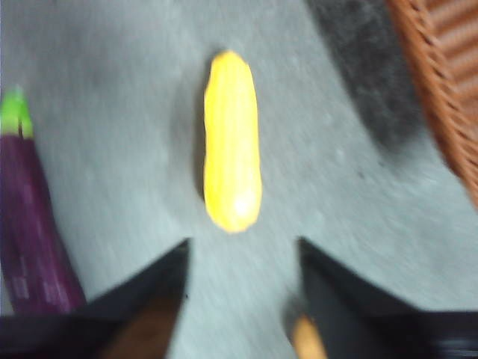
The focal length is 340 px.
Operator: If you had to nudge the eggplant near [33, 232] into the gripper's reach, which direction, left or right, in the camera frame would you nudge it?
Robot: right
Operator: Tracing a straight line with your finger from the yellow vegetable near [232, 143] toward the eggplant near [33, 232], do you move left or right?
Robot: left
